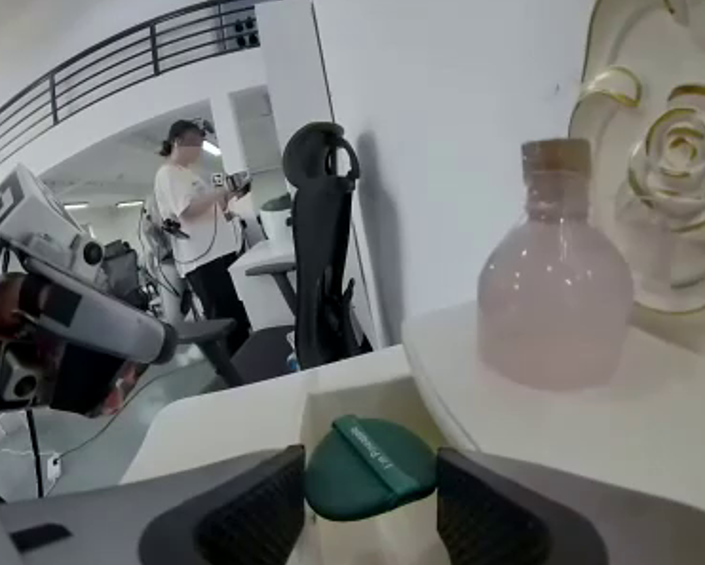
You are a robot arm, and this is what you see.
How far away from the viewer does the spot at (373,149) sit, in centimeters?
74.9 centimeters
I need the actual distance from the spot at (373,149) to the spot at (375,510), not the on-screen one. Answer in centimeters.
80.3 centimeters
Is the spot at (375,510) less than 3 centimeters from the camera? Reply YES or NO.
NO
